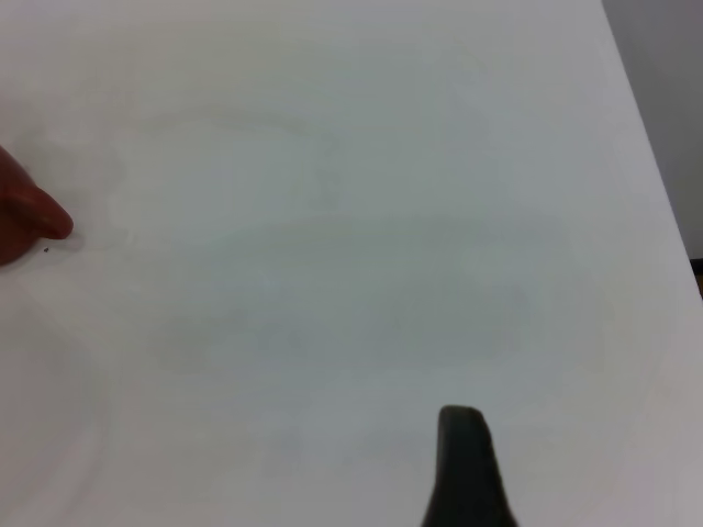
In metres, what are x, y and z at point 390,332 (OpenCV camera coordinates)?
(0.035, 0.049, 0.519)

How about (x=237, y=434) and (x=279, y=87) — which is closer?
(x=237, y=434)

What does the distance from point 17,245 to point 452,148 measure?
0.38 meters

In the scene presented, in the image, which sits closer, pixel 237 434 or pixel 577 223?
pixel 237 434

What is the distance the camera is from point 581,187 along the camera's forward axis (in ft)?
1.91

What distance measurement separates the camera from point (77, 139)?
625 millimetres

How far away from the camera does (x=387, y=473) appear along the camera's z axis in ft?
1.53

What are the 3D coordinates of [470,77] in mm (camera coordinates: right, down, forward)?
(121, -186, 651)

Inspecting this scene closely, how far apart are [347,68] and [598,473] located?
429 mm

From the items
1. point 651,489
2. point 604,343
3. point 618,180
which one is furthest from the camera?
point 618,180

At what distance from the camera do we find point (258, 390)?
49.8 centimetres

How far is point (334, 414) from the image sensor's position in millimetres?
488

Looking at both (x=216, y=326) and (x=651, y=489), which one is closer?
(x=651, y=489)

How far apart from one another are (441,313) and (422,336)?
25 mm

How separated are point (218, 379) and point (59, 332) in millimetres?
134

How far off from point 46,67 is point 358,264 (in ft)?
1.27

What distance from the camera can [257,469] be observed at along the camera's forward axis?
470mm

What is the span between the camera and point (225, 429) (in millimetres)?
484

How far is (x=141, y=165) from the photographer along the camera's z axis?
0.61m

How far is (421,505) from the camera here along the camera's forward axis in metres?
0.45

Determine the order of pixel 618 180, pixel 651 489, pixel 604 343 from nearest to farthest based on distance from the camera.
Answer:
pixel 651 489 < pixel 604 343 < pixel 618 180

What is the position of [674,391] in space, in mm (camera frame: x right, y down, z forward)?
(239, 89, 489)

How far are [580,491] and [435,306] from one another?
0.545 ft
